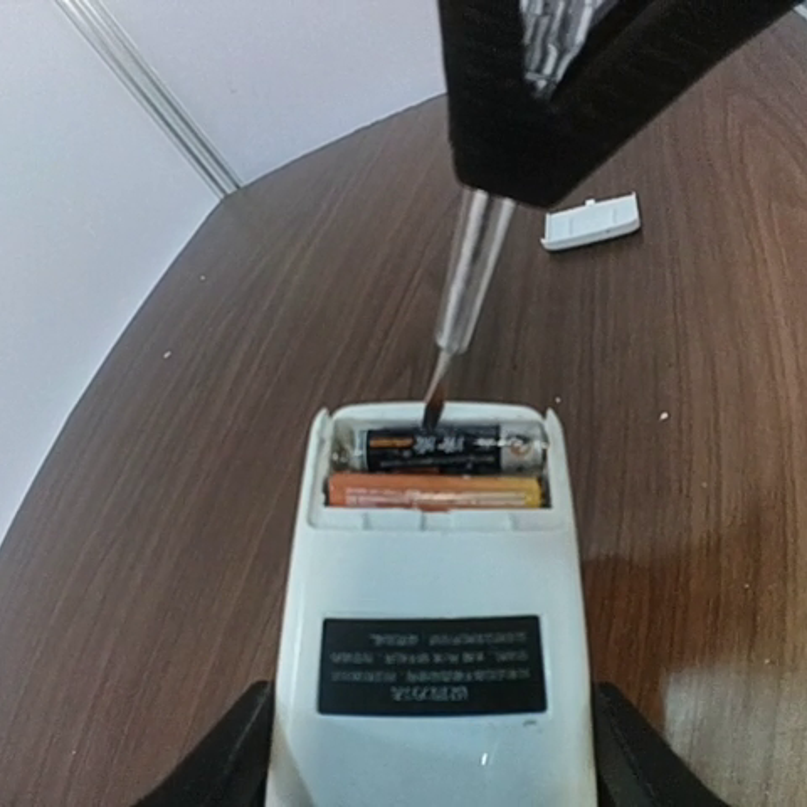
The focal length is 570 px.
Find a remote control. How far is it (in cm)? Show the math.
Location: (427, 572)
Edges: (284, 604), (584, 604)
Apparent size = 584 - 284 = 300 px
Physical size ≈ 5.3 cm
Distance from the camera = focal length * physical size / apparent size = 570 * 5.3 / 300 = 10.1 cm
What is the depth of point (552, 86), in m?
0.061
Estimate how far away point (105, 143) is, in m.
0.588
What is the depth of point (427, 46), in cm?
51.5
